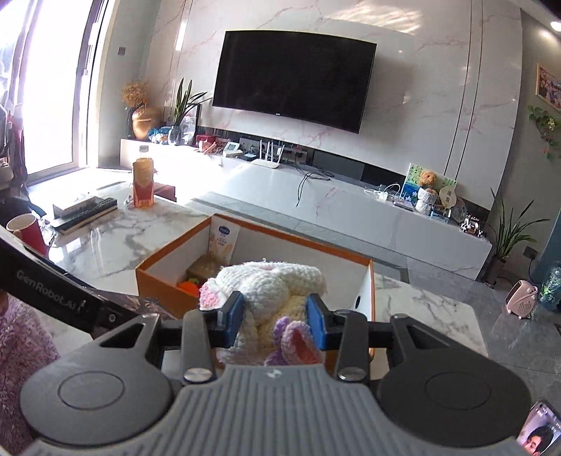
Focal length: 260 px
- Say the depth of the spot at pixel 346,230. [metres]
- The spot at pixel 346,230 sits about 1.796 metres away.
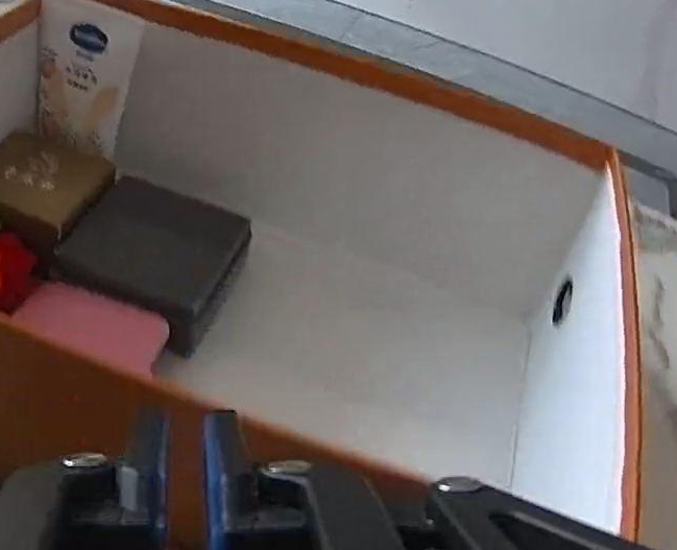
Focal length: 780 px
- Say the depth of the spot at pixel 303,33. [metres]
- The spot at pixel 303,33 sits about 1.589 metres away.
